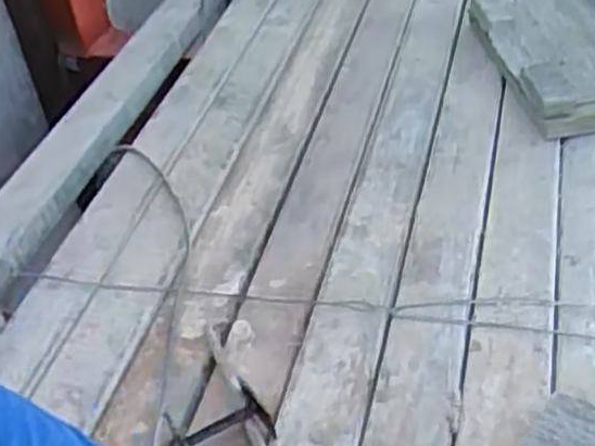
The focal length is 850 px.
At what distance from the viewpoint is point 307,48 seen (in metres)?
1.358

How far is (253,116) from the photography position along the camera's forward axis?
1.208 m

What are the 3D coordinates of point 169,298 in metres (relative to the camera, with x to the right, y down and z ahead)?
(-0.135, 0.081, 0.915)

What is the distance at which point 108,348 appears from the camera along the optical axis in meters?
0.881

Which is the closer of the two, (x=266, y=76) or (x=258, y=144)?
(x=258, y=144)

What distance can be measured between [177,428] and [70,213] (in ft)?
1.572

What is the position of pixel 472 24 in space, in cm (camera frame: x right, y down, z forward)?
(26.3, -29.7, 127.0)

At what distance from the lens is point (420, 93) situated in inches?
46.57

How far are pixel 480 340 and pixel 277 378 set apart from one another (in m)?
0.198

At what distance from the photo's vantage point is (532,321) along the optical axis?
0.806 metres

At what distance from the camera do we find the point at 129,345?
0.891 meters

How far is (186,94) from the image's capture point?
52.04 inches

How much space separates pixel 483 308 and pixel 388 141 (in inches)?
13.14

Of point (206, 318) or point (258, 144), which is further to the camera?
point (258, 144)

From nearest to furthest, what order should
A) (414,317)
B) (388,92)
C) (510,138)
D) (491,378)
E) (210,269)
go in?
(491,378)
(414,317)
(210,269)
(510,138)
(388,92)

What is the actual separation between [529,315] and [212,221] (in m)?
0.401

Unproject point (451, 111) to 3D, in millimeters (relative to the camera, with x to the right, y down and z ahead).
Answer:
(208, -151, 1142)

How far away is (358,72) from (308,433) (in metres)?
0.670

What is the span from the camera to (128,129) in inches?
49.94

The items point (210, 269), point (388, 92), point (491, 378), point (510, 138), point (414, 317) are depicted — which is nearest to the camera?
point (491, 378)

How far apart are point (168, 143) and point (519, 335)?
61.6cm

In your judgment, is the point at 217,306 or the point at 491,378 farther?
the point at 217,306

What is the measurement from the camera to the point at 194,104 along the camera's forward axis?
1.300m
